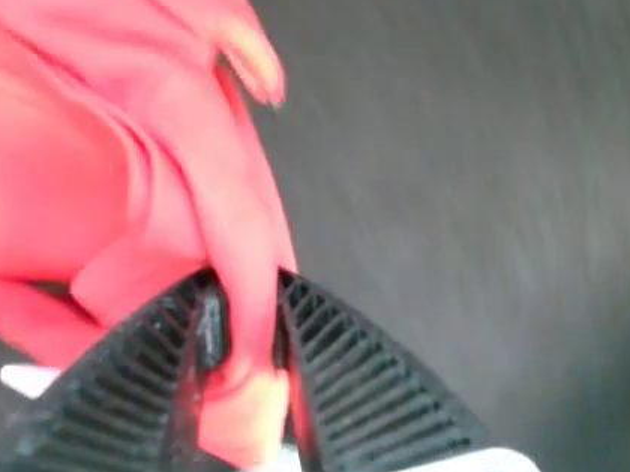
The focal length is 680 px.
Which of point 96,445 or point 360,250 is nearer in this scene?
point 96,445

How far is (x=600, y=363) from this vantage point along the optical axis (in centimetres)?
22.3

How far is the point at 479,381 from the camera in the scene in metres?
0.23

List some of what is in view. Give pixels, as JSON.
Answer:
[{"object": "red shirt", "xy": [24, 123]}]

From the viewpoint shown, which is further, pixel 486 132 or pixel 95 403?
pixel 486 132

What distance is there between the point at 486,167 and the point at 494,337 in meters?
0.06

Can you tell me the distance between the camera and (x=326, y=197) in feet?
0.71

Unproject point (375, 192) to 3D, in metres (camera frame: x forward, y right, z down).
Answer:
(0.214, 0.019, -0.014)

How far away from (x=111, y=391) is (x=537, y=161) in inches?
5.89

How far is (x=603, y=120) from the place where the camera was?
0.637 feet

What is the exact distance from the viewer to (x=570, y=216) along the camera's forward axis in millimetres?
206

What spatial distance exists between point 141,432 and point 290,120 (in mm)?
137

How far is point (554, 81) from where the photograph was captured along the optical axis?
0.19 metres

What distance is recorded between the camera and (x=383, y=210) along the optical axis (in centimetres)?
21.5

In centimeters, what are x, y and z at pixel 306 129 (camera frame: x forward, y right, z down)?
(21.1, -0.3, -3.3)

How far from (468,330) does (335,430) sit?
0.14m

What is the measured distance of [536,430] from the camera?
23.6 centimetres
